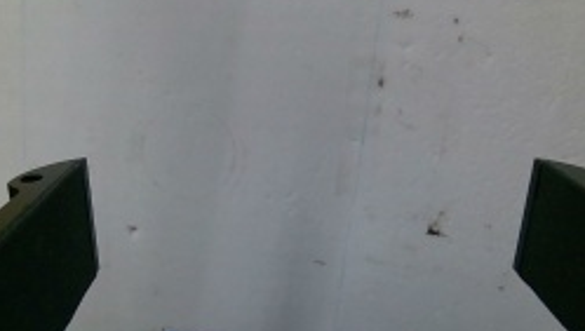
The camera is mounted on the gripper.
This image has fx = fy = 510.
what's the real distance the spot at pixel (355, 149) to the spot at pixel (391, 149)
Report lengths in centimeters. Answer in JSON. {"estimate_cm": 1.6}
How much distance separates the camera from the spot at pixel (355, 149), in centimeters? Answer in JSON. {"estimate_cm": 24.7}
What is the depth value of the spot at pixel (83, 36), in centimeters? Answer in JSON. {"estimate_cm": 25.3}
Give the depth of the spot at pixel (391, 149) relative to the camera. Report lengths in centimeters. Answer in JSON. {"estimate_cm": 24.5}
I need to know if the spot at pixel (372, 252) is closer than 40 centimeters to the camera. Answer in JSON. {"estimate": true}
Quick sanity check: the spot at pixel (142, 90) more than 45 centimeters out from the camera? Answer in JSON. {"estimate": false}
